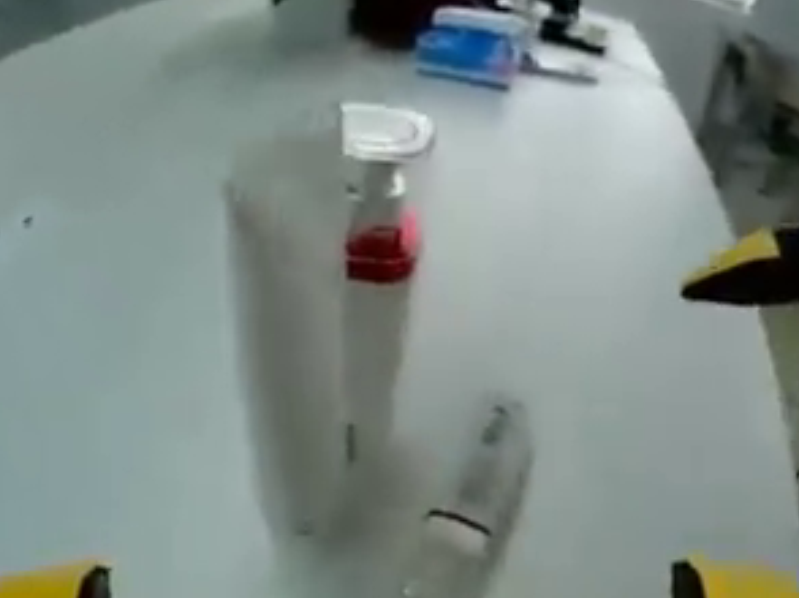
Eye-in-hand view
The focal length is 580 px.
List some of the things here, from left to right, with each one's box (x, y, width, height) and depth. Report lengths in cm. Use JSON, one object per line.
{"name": "white cylinder", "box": [226, 111, 122, 424], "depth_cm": 11.4}
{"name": "blue box", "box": [416, 24, 103, 66], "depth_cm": 70.1}

